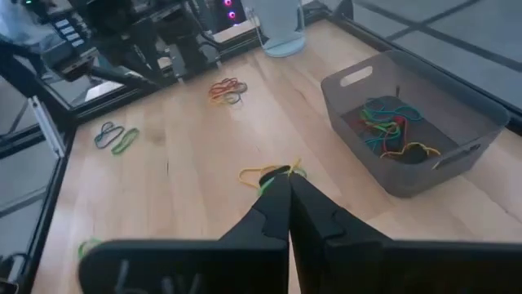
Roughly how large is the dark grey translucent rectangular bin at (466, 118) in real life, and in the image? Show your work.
Real size ≈ 20.4 cm
Edges: (368, 58), (463, 172)
Size in the image = √((463 - 368)² + (172 - 58)²) = 148 px
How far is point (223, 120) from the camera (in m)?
0.533
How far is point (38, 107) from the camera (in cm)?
60.2
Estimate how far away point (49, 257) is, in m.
0.422
